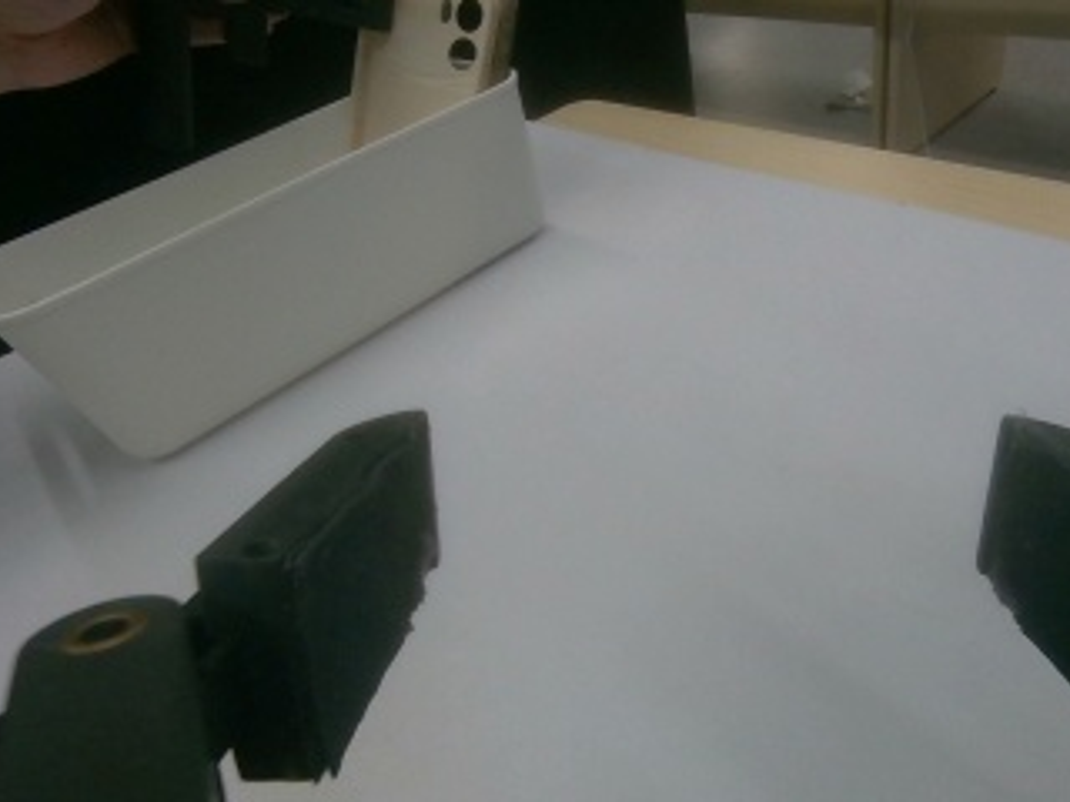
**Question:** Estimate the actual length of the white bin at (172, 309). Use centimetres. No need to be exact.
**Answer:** 26

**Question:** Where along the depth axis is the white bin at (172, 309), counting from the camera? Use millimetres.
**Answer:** 323

